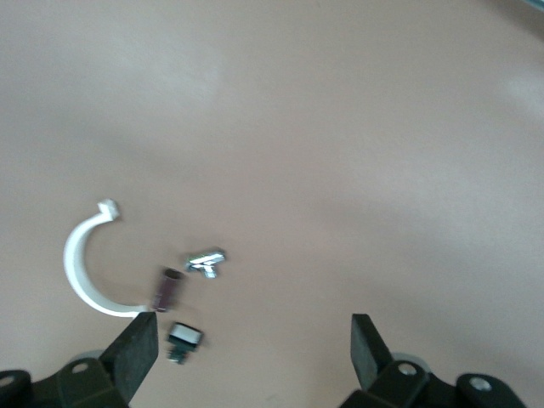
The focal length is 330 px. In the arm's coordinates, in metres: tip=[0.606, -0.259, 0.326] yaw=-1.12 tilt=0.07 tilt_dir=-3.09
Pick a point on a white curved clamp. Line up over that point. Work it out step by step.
White curved clamp: at (74, 248)
Spot straight below the gripper: (274, 215)
Offset right in the picture ≈ -0.301 m
Offset up in the picture ≈ -0.043 m
Picture right, in the arm's axes = (cos(yaw), sin(yaw)) = (cos(-1.12), sin(-1.12)) = (0.436, -0.900)
Picture up, in the arm's axes = (-sin(yaw), cos(yaw)) = (0.900, 0.436)
Move = offset right * picture right + offset up * picture up = -0.301 * (0.436, -0.900) + (-0.043) * (0.900, 0.436) = (-0.170, 0.252) m
New position = tip + move = (0.606, -0.259) + (-0.170, 0.252) = (0.436, -0.007) m
Length of the move = sqrt((-0.170)^2 + 0.252^2) = 0.304 m
Lined up to begin with (within 0.02 m)? 0.304 >= 0.02, so no
